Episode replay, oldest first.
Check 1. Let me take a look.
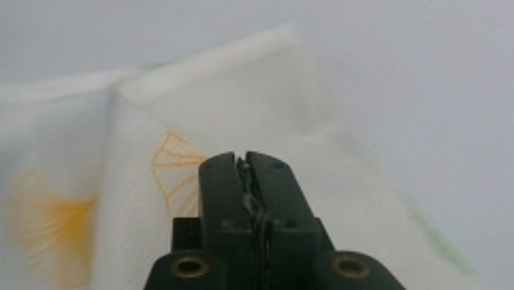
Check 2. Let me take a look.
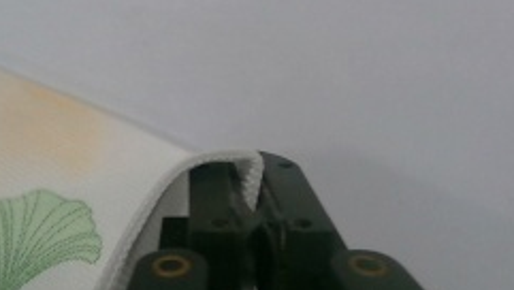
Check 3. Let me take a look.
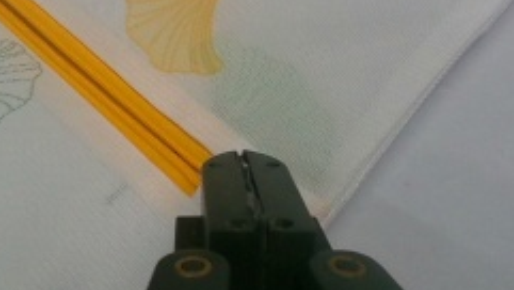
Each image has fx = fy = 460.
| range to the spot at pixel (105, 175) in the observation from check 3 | 4.6 inches |
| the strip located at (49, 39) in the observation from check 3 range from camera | 5.3 inches |
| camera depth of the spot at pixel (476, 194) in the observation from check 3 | 4.3 inches |
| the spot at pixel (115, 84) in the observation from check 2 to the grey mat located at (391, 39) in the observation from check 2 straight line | 3.9 inches |
